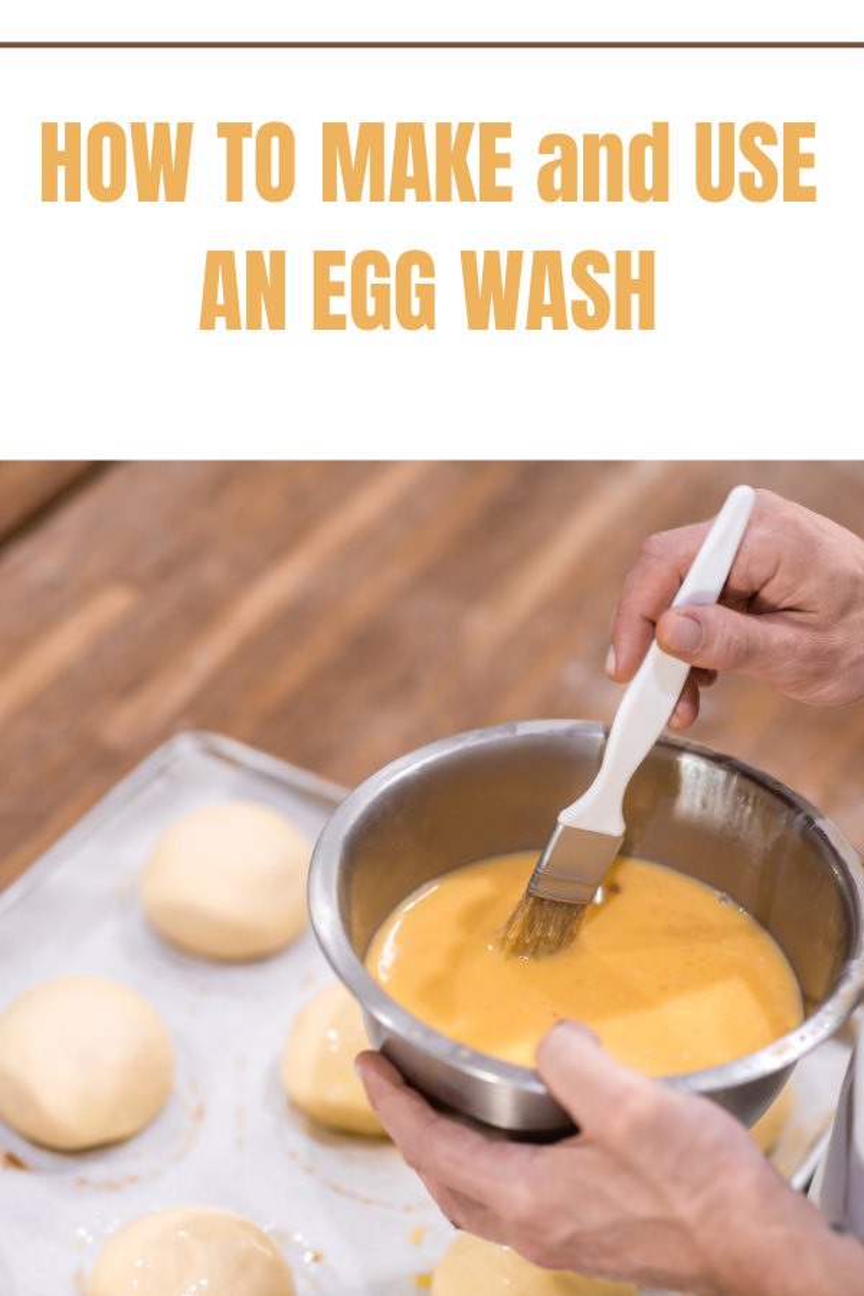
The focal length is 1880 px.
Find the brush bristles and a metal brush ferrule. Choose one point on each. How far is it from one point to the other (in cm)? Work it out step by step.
Brush bristles: pixel (540, 926), depth ≈ 72.2 cm
Metal brush ferrule: pixel (573, 864), depth ≈ 72.3 cm
Gap across the image ≈ 2.7 cm
Depth gap = 72.3 − 72.2 = 0.1 cm
Total distance = √(gap across the image² + depth gap²) = √(2.7² + 0.1²) = 2.7 cm
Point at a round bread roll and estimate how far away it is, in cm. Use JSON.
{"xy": [228, 882], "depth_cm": 97.0}
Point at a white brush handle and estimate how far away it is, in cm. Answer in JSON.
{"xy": [657, 680], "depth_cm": 71.2}
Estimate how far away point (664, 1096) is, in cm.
61.4
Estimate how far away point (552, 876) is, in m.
0.72
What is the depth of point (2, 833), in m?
1.06
